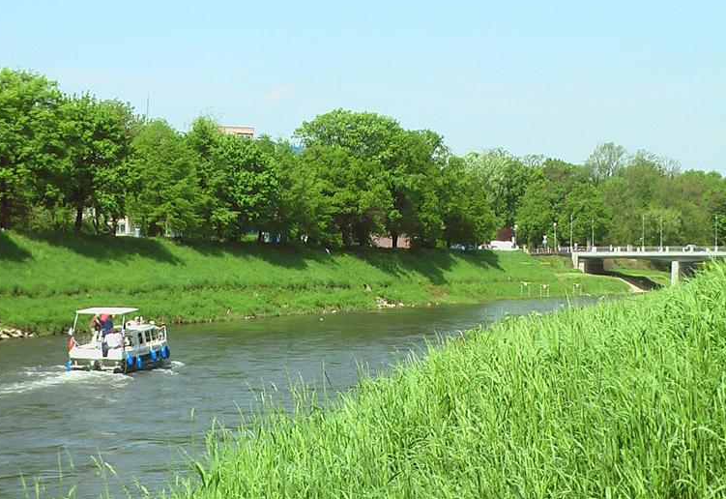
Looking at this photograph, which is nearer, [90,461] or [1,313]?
[90,461]

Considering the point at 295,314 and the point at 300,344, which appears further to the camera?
the point at 295,314

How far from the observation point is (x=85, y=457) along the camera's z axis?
69.6 feet

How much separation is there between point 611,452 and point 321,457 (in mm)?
4039

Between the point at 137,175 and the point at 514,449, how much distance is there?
6093 centimetres

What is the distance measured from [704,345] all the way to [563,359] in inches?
88.5

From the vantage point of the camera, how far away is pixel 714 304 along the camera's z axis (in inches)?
607

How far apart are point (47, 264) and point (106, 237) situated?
379 inches

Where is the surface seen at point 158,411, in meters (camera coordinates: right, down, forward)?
(-6.13, 4.84, 27.30)

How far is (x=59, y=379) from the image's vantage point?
1306 inches

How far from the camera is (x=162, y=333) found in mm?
40164

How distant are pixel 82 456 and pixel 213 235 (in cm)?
5882

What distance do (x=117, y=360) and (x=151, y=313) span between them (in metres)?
20.5

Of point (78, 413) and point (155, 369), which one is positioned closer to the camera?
point (78, 413)

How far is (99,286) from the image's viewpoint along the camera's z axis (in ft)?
189

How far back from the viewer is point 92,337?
39.1 m

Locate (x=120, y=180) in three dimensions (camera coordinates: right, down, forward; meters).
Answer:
(-17.73, -5.05, 66.79)

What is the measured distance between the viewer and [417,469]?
11.7 meters

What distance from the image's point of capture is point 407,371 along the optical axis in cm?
1797

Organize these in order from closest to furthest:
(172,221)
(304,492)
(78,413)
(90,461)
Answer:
(304,492), (90,461), (78,413), (172,221)

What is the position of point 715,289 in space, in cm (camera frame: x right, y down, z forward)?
(646, 73, 1679)

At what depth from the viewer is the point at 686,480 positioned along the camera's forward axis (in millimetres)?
9287

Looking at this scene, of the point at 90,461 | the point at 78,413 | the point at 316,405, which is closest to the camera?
the point at 316,405
